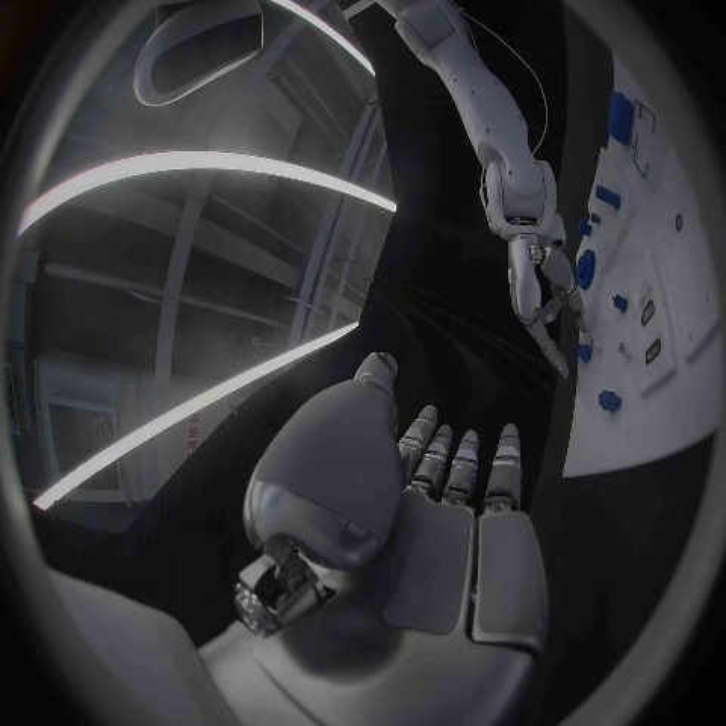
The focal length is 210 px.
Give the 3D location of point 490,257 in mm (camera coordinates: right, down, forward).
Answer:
(755, -525, 1063)

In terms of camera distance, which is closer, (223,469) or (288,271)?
(223,469)

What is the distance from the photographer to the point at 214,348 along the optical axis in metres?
2.234

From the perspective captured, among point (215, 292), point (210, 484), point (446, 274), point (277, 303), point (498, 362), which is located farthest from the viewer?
point (277, 303)

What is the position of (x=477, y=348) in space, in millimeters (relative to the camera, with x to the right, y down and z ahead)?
(584, -72, 1003)

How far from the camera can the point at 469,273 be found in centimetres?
117.3

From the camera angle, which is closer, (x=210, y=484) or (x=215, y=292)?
(x=210, y=484)

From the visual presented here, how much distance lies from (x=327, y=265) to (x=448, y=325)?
2.085 meters

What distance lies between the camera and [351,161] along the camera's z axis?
103.47 inches

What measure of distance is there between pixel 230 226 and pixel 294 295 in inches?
45.52

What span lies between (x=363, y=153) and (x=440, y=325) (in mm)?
2882

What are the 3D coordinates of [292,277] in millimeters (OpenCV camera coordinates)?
(-982, -937, 2560)

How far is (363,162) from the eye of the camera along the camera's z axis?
2.642 metres

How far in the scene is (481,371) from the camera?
0.940 meters

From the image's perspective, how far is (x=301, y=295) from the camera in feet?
8.619

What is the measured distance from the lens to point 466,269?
118.9cm

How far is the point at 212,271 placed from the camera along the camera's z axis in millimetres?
1863

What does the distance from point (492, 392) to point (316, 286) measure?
243.8 centimetres

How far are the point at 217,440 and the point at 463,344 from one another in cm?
127.5

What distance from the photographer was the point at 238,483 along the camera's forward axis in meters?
0.636

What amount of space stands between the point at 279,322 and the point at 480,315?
2.528 meters

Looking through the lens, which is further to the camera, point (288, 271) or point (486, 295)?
point (288, 271)

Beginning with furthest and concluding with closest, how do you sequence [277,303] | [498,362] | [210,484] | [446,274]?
[277,303]
[446,274]
[498,362]
[210,484]
